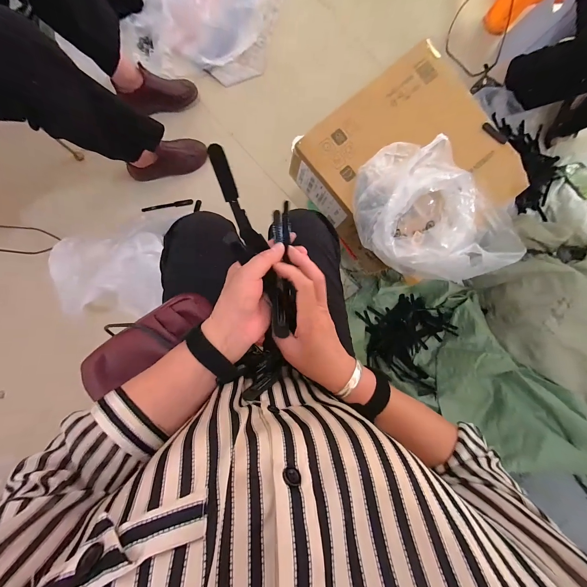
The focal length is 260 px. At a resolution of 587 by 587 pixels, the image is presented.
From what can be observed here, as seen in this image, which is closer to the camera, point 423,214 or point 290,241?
point 290,241

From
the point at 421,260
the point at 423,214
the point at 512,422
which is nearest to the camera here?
the point at 421,260

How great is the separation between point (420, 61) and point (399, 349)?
0.702m

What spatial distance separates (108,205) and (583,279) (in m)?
1.286

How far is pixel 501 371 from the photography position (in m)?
0.662

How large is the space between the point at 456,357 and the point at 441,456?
1.703 ft

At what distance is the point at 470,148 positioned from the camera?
0.556 meters

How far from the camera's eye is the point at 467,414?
675mm

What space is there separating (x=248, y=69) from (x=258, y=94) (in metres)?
0.199

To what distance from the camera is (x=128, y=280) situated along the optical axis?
565 millimetres

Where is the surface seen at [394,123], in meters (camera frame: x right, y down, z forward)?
(0.209, -0.353, 0.543)

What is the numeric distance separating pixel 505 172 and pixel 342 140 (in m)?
0.370

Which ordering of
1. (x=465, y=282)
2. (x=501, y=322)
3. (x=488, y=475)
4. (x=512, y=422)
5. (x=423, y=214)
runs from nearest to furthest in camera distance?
1. (x=488, y=475)
2. (x=423, y=214)
3. (x=512, y=422)
4. (x=501, y=322)
5. (x=465, y=282)

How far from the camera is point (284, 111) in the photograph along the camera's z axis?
1.087m

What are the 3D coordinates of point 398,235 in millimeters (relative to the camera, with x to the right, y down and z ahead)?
(214, -119, 530)

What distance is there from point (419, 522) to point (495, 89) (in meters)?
1.215

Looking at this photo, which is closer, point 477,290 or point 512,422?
point 512,422

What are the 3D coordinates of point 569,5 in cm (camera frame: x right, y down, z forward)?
(81.2, -84.5, 76.7)

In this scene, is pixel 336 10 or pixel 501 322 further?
pixel 336 10

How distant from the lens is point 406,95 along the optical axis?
0.534 m

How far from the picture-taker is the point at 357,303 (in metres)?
0.807

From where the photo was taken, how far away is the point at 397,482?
0.212 m

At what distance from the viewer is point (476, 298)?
29.56 inches
